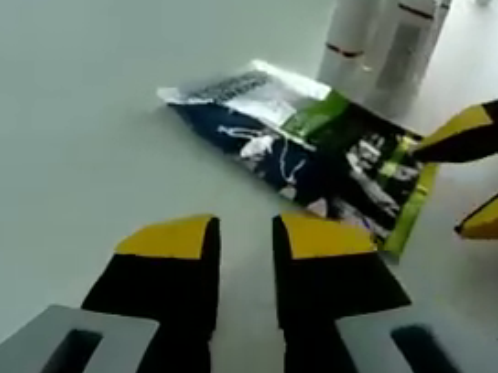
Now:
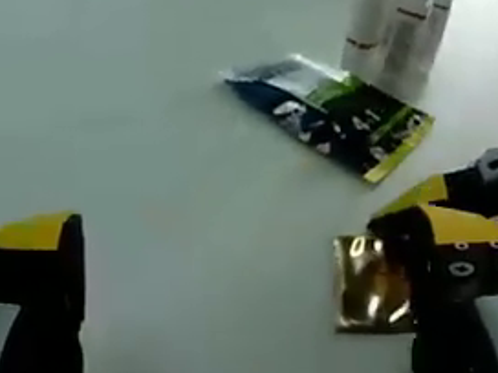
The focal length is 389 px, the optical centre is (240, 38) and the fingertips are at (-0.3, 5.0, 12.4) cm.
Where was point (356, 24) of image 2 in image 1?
[341, 26]
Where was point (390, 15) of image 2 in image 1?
[388, 14]
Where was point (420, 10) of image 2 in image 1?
[426, 7]
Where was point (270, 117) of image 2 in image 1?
[234, 158]
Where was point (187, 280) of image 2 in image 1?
out of view
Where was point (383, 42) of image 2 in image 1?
[373, 50]
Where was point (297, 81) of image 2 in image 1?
[266, 102]
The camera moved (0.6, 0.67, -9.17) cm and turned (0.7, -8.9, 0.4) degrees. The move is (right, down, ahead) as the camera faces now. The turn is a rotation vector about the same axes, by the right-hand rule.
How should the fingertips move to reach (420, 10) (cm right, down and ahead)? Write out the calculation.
In image 1: (426, 7)
Lens distortion: large, but it mostly cancels out here
With the camera's turn undone = (426, 7) rotated by (-0.7, 8.9, -0.4) degrees = (506, 7)
Parallax in x = 506 - 420 = 86 px
Pixels from centre = 506 - 240 = 266 px
Depth = (focal length · move right - pixels from centre · move ahead) / parallax = (389 · 0.6 - 266 · (-9.17)) / 86 = (233.4 - (-2439.22)) / 86 = 2672.62 / 86 = 31.1 cm
Right of the camera ≈ 15.6 cm
Down from the camera ≈ -2.4 cm
From the fingertips = (right, down, depth) - fingertips = (15.6, -2.4, 31.1) - (-0.3, 5.0, 12.4) = (15.9, -7.4, 18.7) cm
Between the fingers? no
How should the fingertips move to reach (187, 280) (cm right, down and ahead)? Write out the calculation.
In image 1: out of view, so can't triangulate
Depth by eye ≈ 14.7 cm
Right of the camera ≈ -2.4 cm
Down from the camera ≈ 10.7 cm
From the fingertips = (right, down, depth) - fingertips = (-2.4, 10.7, 14.7) - (-0.3, 5.0, 12.4) = (-2.1, 5.7, 2.3) cm
Between the fingers? no
